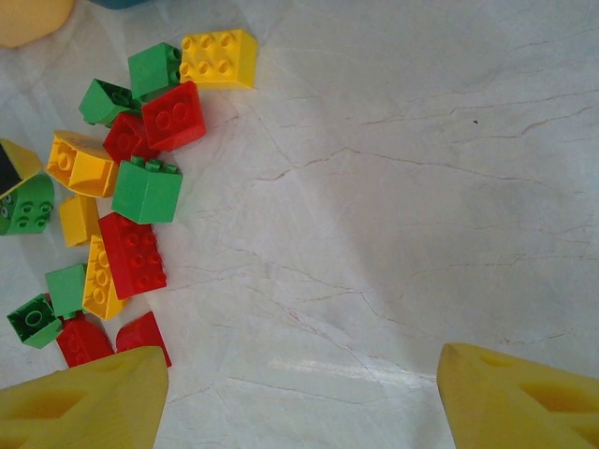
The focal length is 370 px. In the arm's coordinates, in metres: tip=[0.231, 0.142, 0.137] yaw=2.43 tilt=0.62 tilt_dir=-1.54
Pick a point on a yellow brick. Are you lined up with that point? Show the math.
Yellow brick: at (219, 60)
Going straight down, the gripper lands at: (399, 284)
Error right in the image ≈ -0.106 m
Error up in the image ≈ 0.140 m
Image right, in the arm's axes = (cos(yaw), sin(yaw)) = (cos(2.43), sin(2.43)) = (-0.757, 0.653)
Image up, in the arm's axes = (-sin(yaw), cos(yaw)) = (-0.653, -0.757)
Move = error right × image right + error up × image up = -0.106 × (-0.757, 0.653) + 0.140 × (-0.653, -0.757) = (-0.011, -0.175) m
Target = tip + move = (0.231, 0.142) + (-0.011, -0.175) = (0.220, -0.033) m
Distance to move = √((-0.011)² + (-0.175)²) = 0.175 m
Lined up (within 0.02 m)? 0.175 ≥ 0.02, so no
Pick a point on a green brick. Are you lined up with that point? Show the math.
Green brick: at (148, 186)
Going straight down, the gripper lands at: (399, 284)
Error right in the image ≈ -0.163 m
Error up in the image ≈ 0.062 m
Image right, in the arm's axes = (cos(yaw), sin(yaw)) = (cos(2.43), sin(2.43)) = (-0.757, 0.653)
Image up, in the arm's axes = (-sin(yaw), cos(yaw)) = (-0.653, -0.757)
Move = error right × image right + error up × image up = -0.163 × (-0.757, 0.653) + 0.062 × (-0.653, -0.757) = (0.083, -0.153) m
Target = tip + move = (0.231, 0.142) + (0.083, -0.153) = (0.314, -0.011) m
Distance to move = √(0.083² + (-0.153)²) = 0.174 m
Lined up (within 0.02 m)? 0.174 ≥ 0.02, so no
